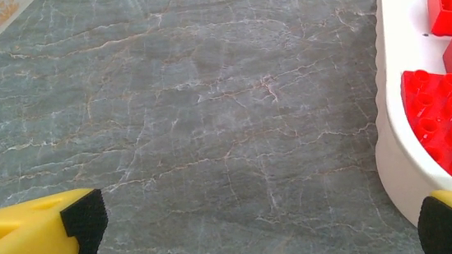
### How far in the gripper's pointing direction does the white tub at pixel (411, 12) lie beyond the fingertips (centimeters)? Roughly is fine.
~18 cm

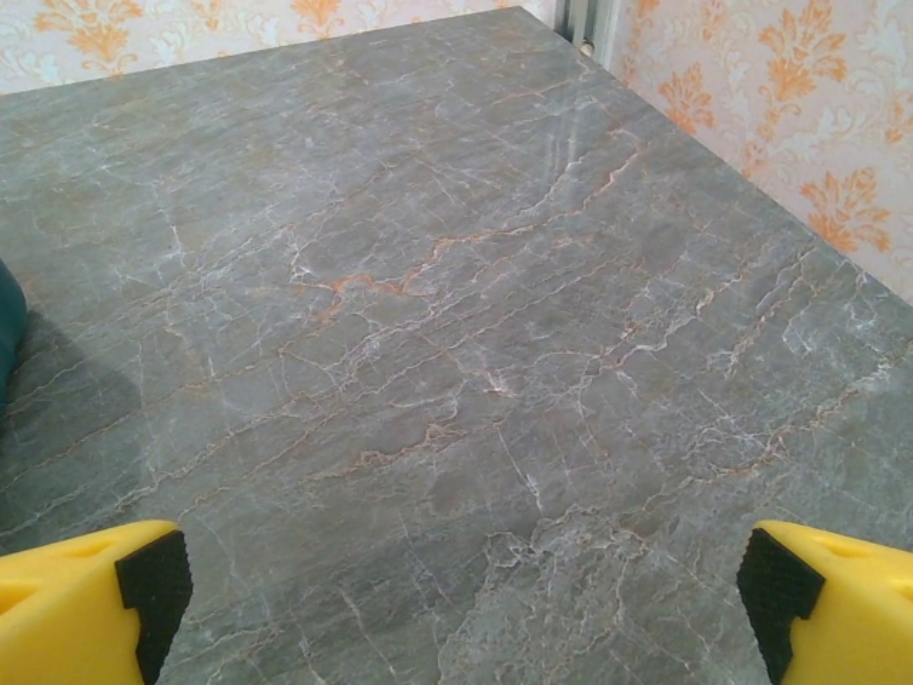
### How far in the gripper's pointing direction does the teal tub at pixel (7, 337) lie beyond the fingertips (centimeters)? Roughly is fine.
~11 cm

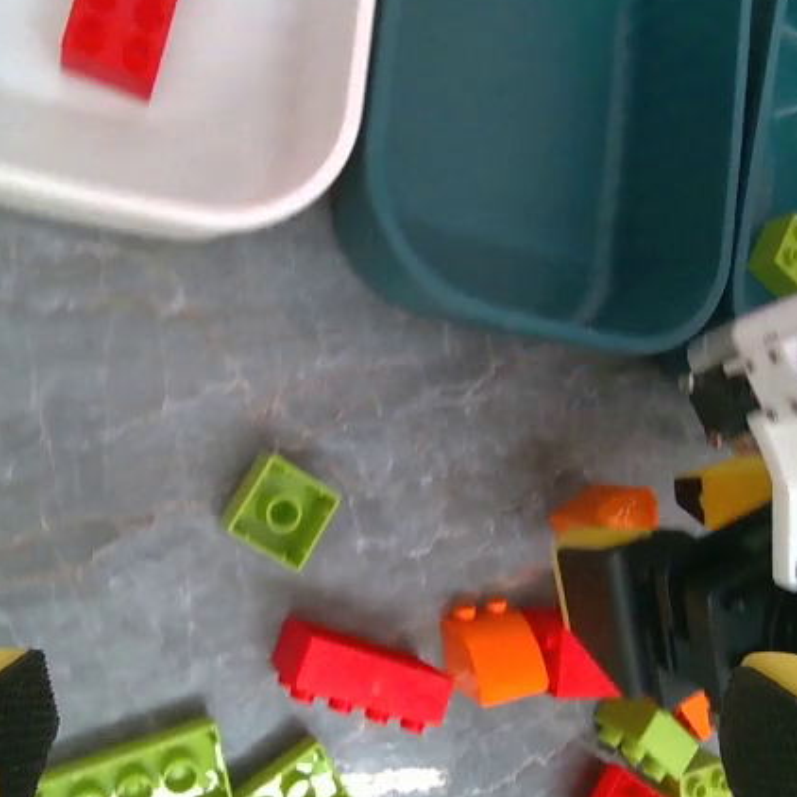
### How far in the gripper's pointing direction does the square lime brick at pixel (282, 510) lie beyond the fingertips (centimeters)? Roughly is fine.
~16 cm

